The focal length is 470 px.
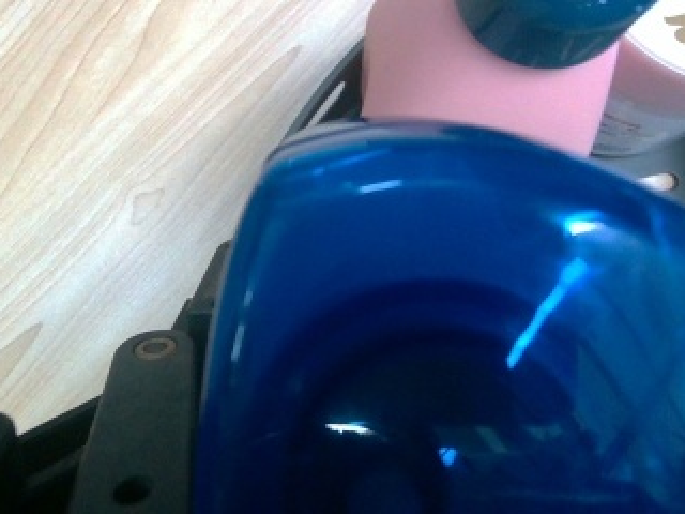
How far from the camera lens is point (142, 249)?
0.21m

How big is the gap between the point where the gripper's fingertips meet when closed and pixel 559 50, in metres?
0.07

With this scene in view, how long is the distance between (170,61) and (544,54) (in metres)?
0.18

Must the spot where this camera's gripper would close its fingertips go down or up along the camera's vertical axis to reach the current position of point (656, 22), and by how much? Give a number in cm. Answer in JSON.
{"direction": "up", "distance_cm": 7.7}

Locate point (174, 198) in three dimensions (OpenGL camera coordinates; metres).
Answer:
(-0.078, 0.027, -0.209)

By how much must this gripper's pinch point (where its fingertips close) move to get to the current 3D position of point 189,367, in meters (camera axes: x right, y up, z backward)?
(-0.024, -0.009, 0.044)

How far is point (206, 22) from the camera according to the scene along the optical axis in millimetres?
216

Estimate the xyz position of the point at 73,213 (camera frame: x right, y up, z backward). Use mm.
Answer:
(-126, 21, -207)

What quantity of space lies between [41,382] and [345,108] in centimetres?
18.4

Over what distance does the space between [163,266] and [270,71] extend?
0.339 ft

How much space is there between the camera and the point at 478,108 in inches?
3.51

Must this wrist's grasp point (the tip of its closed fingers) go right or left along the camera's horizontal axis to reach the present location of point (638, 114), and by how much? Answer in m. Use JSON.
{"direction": "right", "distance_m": 0.104}

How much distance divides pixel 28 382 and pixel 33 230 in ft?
0.23

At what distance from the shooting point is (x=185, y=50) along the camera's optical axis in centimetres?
21.5

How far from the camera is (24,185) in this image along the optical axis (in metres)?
0.21

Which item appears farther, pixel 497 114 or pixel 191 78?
pixel 191 78

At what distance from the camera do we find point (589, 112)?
0.322 feet

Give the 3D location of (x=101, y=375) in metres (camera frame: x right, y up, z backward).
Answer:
(-0.109, -0.054, -0.202)

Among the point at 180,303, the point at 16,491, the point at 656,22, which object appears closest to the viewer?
the point at 16,491

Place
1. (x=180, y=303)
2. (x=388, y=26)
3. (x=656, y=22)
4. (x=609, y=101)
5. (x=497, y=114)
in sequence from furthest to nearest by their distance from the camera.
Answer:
(x=180, y=303)
(x=609, y=101)
(x=656, y=22)
(x=388, y=26)
(x=497, y=114)

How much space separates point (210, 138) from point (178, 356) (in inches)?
6.33

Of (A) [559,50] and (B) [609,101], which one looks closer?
(A) [559,50]

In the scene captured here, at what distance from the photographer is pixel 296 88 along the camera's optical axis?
0.706 ft

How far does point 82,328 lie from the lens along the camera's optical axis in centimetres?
20.3

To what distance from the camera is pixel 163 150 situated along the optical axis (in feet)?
0.69

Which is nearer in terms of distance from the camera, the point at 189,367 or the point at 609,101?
the point at 189,367

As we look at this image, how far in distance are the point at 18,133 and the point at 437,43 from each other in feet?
0.67
